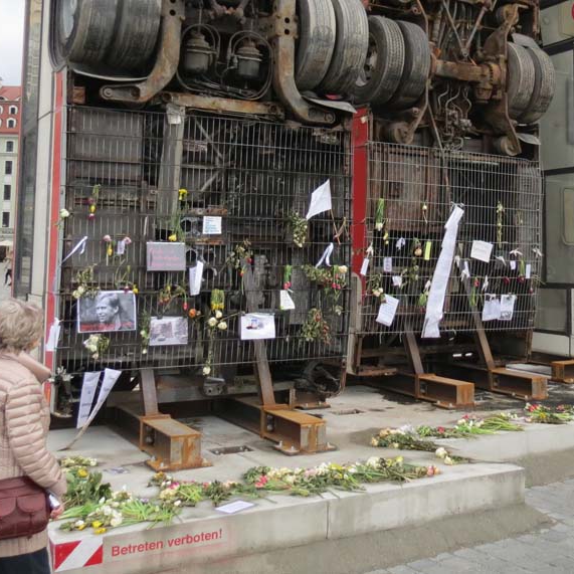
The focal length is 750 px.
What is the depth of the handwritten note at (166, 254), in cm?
568.4
